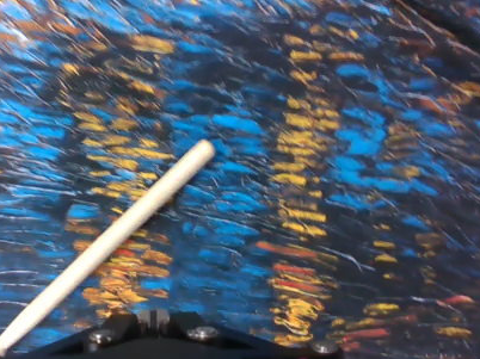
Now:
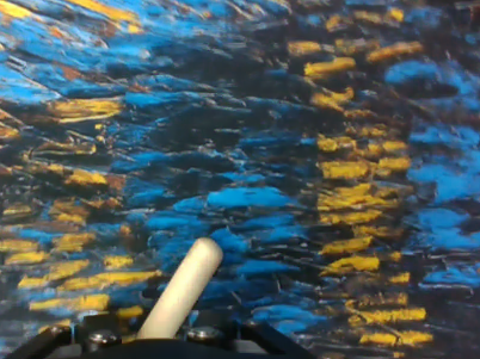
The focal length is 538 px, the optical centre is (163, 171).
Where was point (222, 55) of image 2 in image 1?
[244, 32]
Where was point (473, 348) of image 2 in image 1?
[348, 246]
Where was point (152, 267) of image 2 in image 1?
[168, 152]
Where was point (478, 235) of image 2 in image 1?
[367, 179]
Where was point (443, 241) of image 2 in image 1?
[346, 177]
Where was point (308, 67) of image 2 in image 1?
[293, 53]
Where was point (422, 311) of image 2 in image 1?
[323, 217]
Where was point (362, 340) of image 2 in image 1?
[283, 225]
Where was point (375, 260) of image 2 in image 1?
[303, 179]
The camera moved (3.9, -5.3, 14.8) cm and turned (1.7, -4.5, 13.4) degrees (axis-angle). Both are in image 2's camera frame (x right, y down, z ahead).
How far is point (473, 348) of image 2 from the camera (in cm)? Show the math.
In image 1: (348, 246)
Lens distortion: small
Corrected for the turn = (348, 246) rotated by (-1.7, 4.5, -13.4) degrees = (412, 213)
Disparity in y = 213 - 348 = -135 px
Pixels from centre = 213 - 171 = 42 px
Depth = (focal length * move down - pixels from centre * move ahead) / disparity = (538 * (-5.3) - 42 * 14.8) / (-135) = (-2851.4 - 621.6) / (-135) = -3473 / (-135) = 25.7 cm
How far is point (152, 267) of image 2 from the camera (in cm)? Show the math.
In image 1: (168, 152)
Lens distortion: small
Corrected for the turn = (168, 152) rotated by (-1.7, 4.5, -13.4) degrees = (207, 162)
Disparity in y = 162 - 267 = -105 px
Pixels from centre = 162 - 171 = -9 px
Depth = (focal length * move down - pixels from centre * move ahead) / disparity = (538 * (-5.3) - (-9) * 14.8) / (-105) = (-2851.4 - (-133.2)) / (-105) = -2718.2 / (-105) = 25.9 cm
